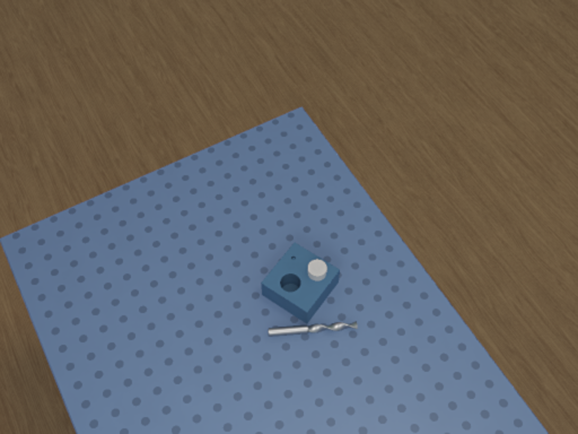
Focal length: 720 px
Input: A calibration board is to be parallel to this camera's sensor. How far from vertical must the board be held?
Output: about 57°
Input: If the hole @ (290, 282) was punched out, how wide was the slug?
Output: about 0.030 metres
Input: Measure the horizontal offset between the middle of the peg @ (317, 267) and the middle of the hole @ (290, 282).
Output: about 0.042 metres
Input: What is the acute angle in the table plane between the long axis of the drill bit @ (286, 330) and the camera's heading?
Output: about 87°
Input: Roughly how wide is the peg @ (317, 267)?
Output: about 0.027 metres
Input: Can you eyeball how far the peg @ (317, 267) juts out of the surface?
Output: about 0.014 metres
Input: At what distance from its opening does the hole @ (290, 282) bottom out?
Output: about 0.032 metres
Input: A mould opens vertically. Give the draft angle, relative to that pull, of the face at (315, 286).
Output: about 88°
